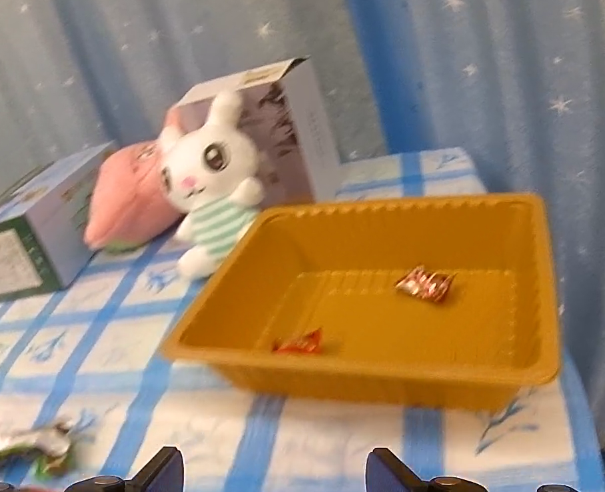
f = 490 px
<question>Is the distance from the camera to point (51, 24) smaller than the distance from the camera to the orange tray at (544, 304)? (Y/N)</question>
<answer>N</answer>
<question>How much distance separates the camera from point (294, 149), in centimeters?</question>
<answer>55.8</answer>
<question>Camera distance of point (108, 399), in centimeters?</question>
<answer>42.5</answer>
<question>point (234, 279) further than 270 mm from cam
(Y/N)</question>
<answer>Y</answer>
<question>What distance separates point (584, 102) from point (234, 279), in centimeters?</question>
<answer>52.5</answer>
